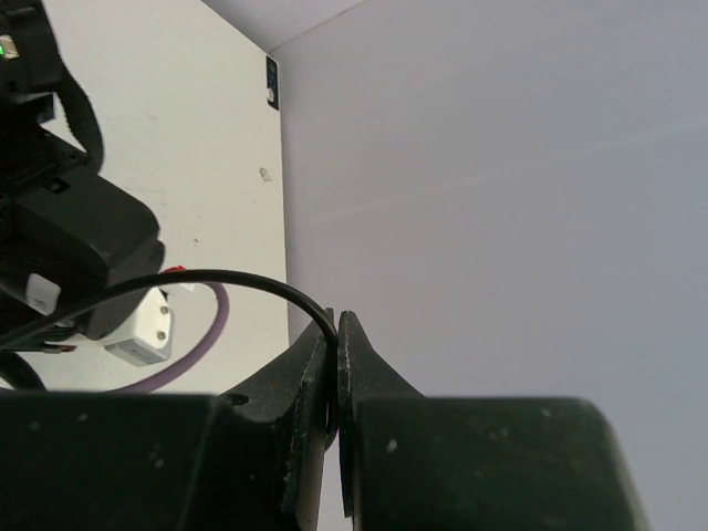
- less depth (the spot at pixel (507, 181) vs the spot at pixel (135, 357)): the spot at pixel (135, 357)
- estimated depth of the spot at pixel (318, 217): 805 mm
- the spot at pixel (388, 22)–the spot at pixel (507, 181) distance: 379 mm
- distance from camera to the spot at pixel (388, 22): 770 mm
- depth reading for the spot at pixel (251, 139): 787 mm
- estimated depth of the spot at pixel (424, 334): 672 mm
